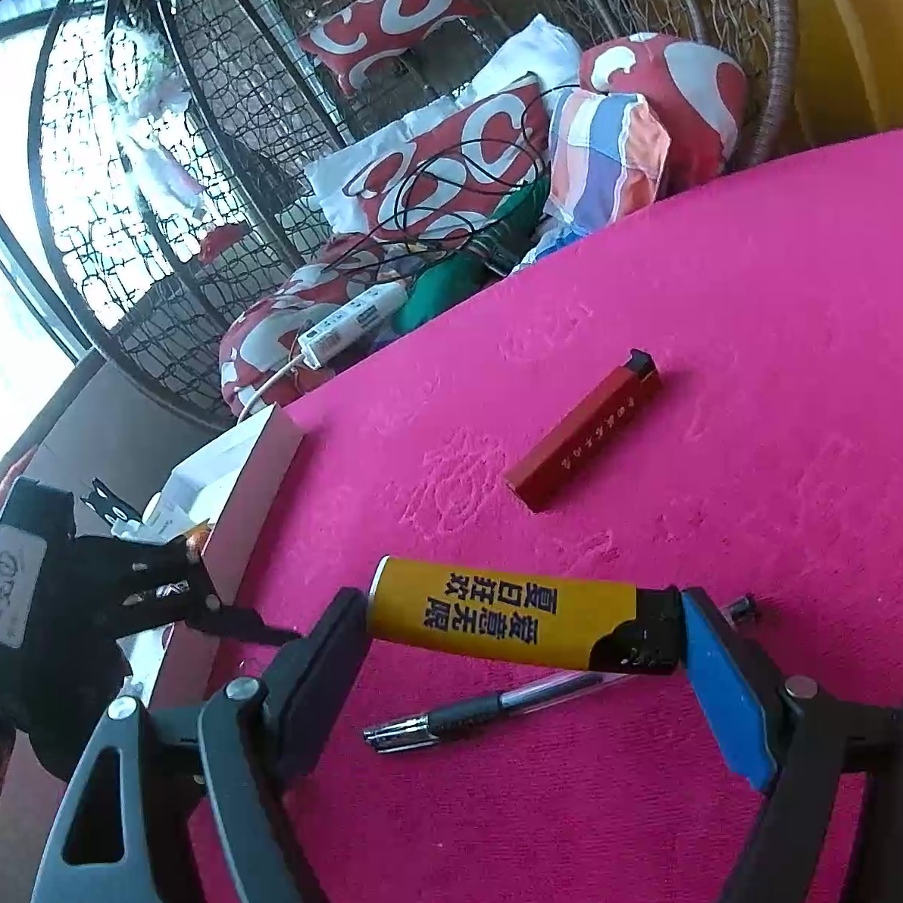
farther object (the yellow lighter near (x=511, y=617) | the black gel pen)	The black gel pen.
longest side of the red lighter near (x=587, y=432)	3 inches.
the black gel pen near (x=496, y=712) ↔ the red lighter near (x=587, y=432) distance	4 inches.
